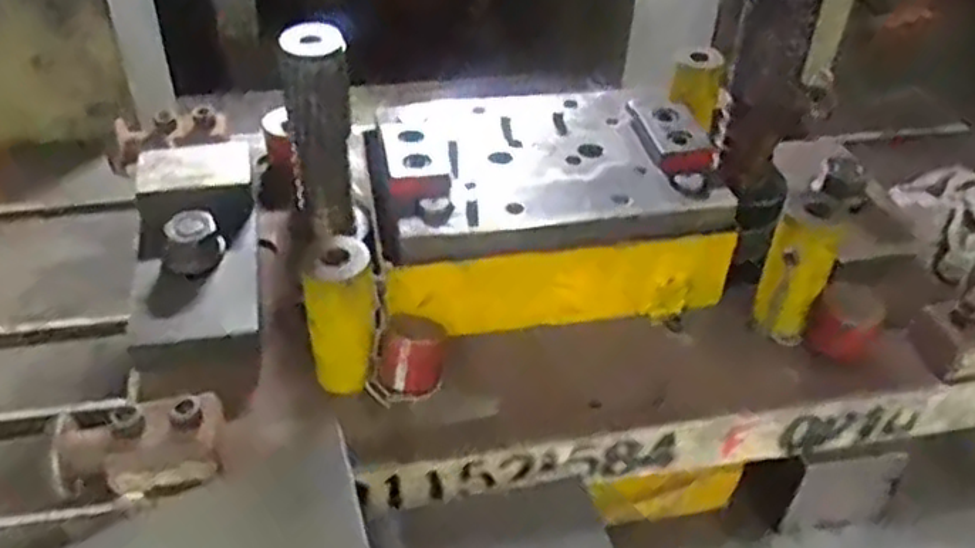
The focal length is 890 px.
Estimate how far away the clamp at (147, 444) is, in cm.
49.6
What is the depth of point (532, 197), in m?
0.588
